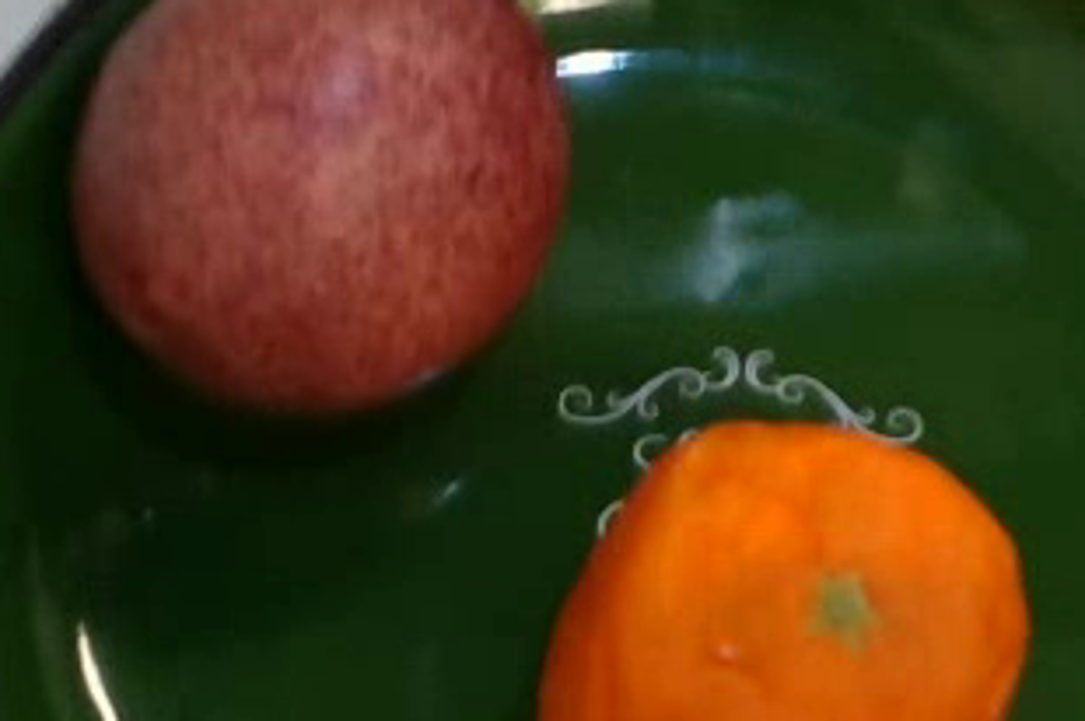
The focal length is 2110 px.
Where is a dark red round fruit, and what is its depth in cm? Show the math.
Pixel: (320, 162)
Edges: (75, 166), (565, 166)
Span in pixels = 565 − 75 = 490 px
Physical span ≈ 6.3 cm
Distance from the camera = focal length × physical span / span in pixels = 2110 × 6.3 / 490 = 27.1 cm
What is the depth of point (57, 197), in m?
0.29
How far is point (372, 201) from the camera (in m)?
0.27
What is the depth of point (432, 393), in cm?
31.1
